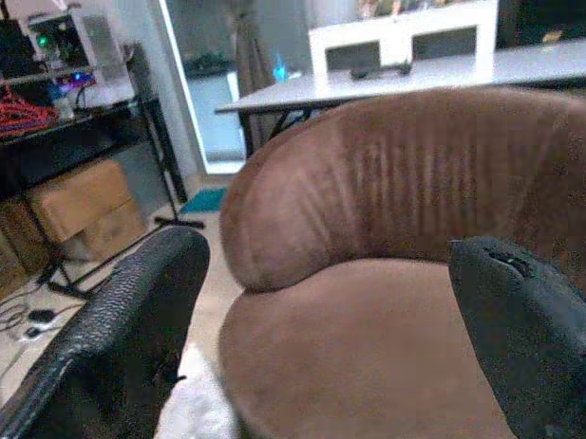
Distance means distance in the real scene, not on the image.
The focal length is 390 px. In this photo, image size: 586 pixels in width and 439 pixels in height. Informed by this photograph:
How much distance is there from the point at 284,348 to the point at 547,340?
2.160 ft

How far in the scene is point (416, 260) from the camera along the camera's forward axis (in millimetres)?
895

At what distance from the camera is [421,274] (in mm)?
833

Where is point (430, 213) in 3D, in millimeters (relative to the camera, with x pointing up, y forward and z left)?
(12, 840, -300)

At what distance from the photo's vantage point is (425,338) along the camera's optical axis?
64.5cm

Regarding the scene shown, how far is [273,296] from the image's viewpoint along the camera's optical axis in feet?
2.784

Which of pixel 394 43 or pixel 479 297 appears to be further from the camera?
pixel 394 43

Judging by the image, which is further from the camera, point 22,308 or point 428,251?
point 22,308

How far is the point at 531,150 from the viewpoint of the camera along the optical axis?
72.3 centimetres

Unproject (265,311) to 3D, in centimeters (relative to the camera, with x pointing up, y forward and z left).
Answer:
(-19.1, 79.8, 5.7)

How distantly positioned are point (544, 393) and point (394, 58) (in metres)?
1.644

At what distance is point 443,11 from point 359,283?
3.731 ft

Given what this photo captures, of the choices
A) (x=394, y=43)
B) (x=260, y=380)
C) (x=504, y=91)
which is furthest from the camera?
(x=394, y=43)

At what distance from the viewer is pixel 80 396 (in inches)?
2.49

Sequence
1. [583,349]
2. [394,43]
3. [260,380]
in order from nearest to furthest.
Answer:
[583,349]
[260,380]
[394,43]

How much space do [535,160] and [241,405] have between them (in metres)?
0.691

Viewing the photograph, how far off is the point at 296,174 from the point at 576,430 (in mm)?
818

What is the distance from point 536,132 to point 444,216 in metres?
0.235

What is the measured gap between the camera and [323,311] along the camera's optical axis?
0.749 metres

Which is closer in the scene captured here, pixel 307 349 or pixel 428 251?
pixel 307 349

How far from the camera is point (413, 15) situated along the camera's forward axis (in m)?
1.435

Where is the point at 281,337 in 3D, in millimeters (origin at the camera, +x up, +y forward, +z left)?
(-217, 709, 21)

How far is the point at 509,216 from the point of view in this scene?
75.3 cm
